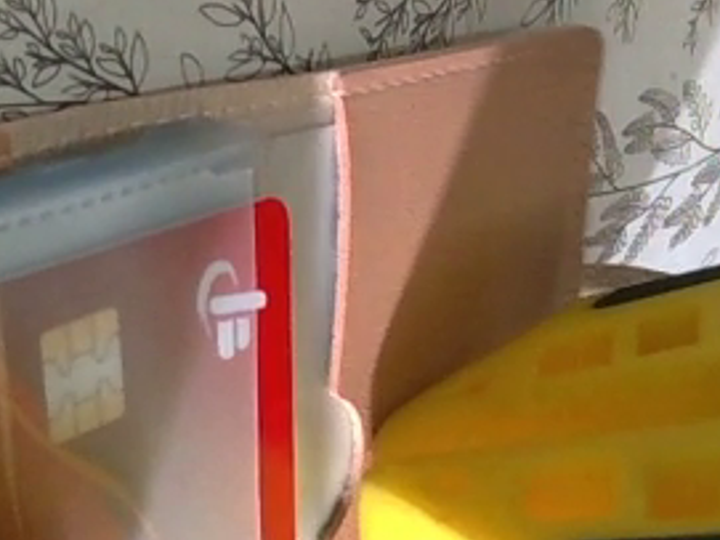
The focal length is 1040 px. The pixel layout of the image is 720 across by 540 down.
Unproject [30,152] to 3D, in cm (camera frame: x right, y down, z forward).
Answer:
(-3.2, -1.1, 9.6)

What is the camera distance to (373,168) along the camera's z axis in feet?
0.425

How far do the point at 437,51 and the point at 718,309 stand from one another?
48mm

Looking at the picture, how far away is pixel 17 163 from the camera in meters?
0.094

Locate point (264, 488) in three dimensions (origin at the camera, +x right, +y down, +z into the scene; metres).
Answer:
(-0.011, 0.024, 0.113)

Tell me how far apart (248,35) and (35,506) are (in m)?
0.059

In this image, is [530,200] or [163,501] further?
[530,200]

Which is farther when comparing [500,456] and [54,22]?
[500,456]

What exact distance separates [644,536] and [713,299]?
1.77 inches

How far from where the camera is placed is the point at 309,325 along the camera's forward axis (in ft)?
0.411

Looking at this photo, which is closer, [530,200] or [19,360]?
[19,360]

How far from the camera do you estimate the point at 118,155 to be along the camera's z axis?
9.6 cm

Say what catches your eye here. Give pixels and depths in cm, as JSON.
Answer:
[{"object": "card holder", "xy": [463, 203], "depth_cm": 14.7}]

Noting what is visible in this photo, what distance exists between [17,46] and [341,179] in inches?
1.75

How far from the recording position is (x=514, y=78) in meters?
0.152

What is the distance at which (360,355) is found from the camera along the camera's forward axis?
136 millimetres

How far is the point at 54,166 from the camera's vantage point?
92mm

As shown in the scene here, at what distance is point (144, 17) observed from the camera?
0.345ft
